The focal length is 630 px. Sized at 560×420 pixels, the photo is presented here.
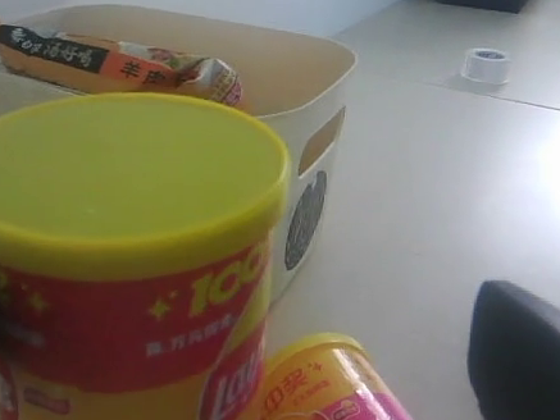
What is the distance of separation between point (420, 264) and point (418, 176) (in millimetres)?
141

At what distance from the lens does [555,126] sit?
2.294 feet

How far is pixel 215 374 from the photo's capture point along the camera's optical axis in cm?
11.6

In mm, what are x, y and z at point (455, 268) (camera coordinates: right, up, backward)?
(123, -40, -457)

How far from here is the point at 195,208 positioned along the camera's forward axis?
0.112m

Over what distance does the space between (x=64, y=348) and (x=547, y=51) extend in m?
0.996

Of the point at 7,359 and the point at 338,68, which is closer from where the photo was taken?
the point at 7,359

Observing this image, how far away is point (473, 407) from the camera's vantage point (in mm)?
347

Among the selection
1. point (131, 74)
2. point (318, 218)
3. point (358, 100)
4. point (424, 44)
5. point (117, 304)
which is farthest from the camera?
point (424, 44)

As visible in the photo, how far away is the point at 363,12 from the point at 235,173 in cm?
101.1

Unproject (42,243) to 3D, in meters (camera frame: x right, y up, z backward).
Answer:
(-0.038, -0.005, -0.100)

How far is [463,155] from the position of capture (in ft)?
2.037

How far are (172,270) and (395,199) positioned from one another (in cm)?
45.1

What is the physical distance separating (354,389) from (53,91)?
209 mm

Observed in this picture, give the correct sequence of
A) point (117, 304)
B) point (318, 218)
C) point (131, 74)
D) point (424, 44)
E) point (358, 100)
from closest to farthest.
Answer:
point (117, 304) < point (131, 74) < point (318, 218) < point (358, 100) < point (424, 44)

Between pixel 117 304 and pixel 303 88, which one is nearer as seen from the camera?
pixel 117 304

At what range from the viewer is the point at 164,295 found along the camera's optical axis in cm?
10.3

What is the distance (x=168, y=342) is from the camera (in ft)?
0.350

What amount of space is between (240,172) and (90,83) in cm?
23.3

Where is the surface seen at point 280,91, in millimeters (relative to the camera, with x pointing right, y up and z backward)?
(0, 86, -453)

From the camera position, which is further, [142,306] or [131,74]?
[131,74]

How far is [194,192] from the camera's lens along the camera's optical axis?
0.117 m

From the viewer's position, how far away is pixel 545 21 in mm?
1143
